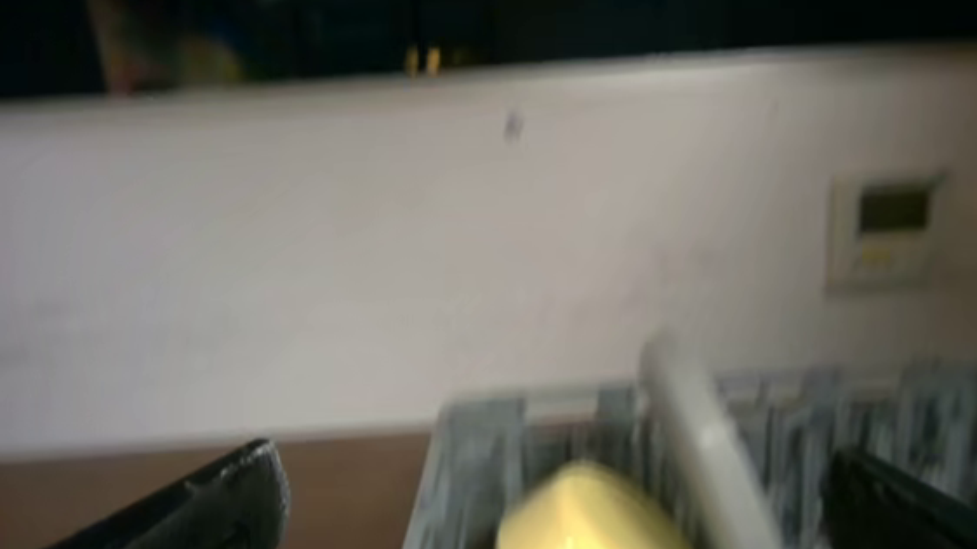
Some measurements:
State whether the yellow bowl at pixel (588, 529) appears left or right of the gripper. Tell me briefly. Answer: Confirmed: right.
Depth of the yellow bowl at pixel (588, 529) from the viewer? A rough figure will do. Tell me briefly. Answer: It's 0.29 m away.
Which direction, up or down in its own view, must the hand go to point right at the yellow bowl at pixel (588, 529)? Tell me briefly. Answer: Direction: down.
